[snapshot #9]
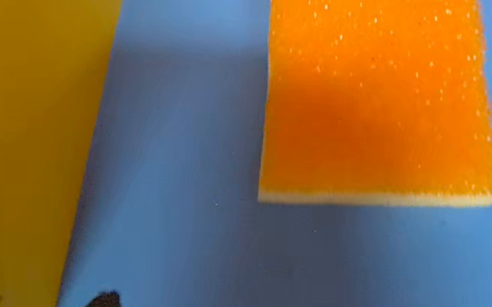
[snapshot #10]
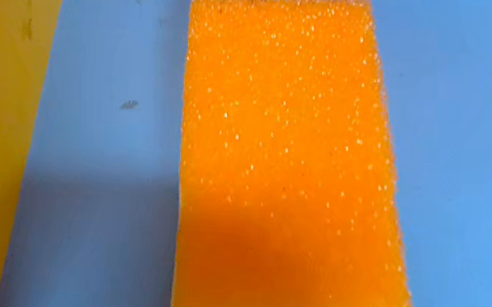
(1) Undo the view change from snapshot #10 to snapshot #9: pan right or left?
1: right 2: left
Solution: 1
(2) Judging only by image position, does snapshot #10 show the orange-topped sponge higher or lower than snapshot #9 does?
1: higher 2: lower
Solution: 2
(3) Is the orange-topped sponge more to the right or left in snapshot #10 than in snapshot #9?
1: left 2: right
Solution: 1
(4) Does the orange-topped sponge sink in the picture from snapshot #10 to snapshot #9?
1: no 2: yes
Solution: 1
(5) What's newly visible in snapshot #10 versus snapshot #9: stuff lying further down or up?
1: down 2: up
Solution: 2
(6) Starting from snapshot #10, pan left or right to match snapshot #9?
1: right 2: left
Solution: 2
